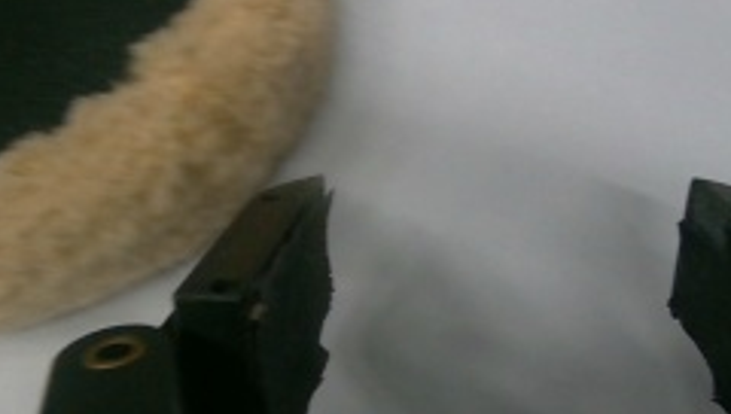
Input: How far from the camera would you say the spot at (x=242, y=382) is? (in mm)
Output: 70mm
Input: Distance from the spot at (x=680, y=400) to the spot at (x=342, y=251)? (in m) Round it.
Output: 0.07m
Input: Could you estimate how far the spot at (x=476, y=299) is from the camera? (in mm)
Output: 119mm
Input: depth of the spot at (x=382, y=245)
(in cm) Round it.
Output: 12cm
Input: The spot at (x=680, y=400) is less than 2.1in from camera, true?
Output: no
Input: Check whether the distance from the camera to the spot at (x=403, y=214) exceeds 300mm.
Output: no
